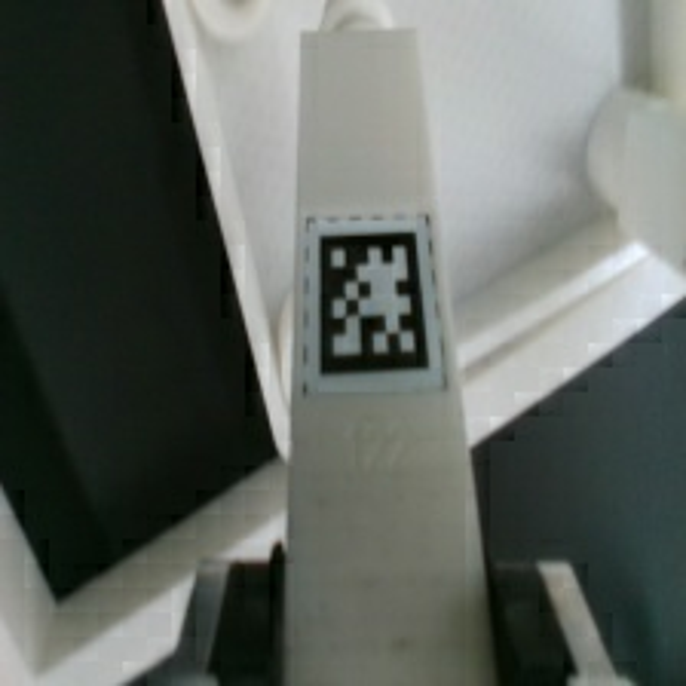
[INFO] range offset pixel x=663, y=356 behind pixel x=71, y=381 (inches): 2
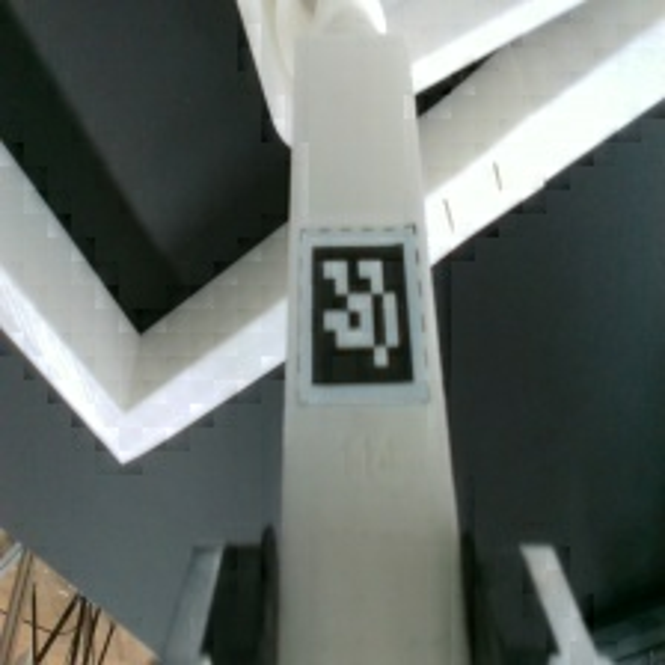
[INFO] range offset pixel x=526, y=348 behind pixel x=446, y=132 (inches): 3
